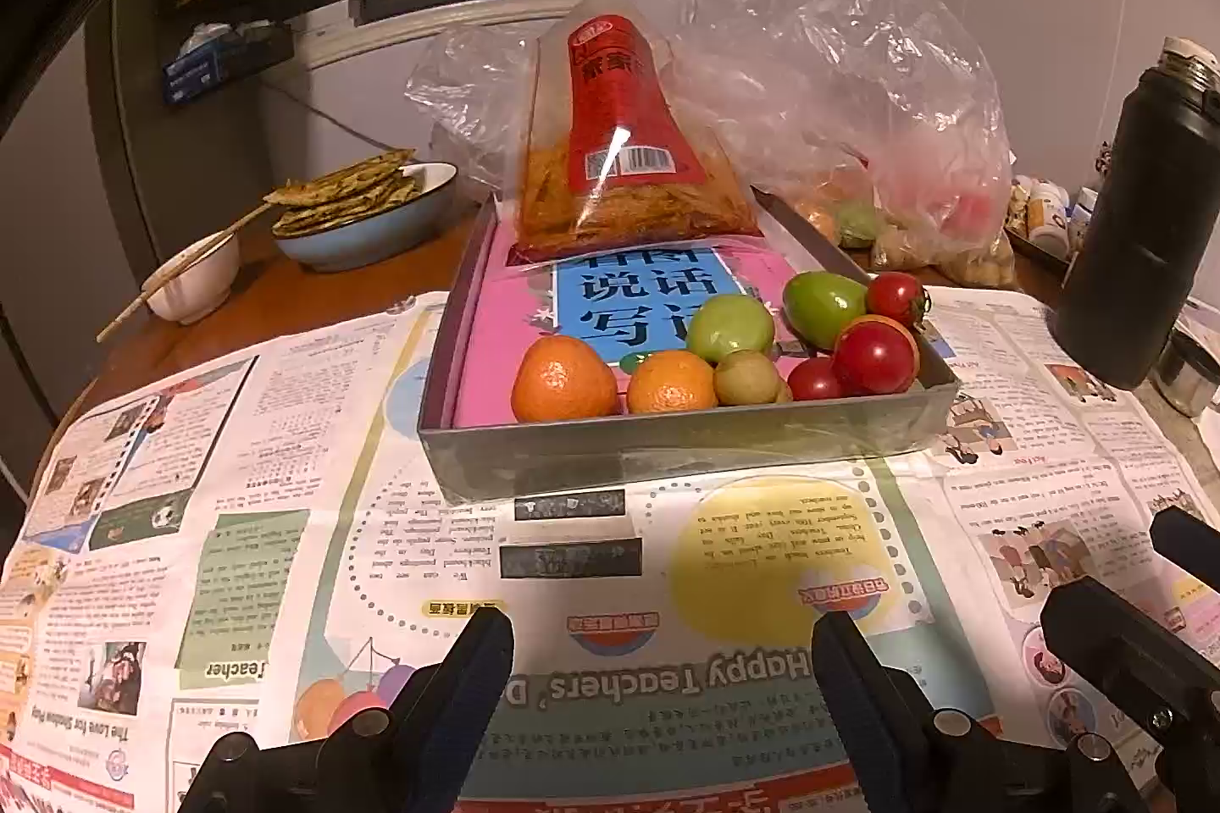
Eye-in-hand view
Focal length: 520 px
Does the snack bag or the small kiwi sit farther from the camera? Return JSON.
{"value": "snack bag"}
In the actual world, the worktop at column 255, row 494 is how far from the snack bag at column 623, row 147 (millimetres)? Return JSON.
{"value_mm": 301}
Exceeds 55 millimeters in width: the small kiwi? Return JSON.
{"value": false}
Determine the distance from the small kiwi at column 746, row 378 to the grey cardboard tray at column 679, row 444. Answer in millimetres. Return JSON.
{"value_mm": 35}
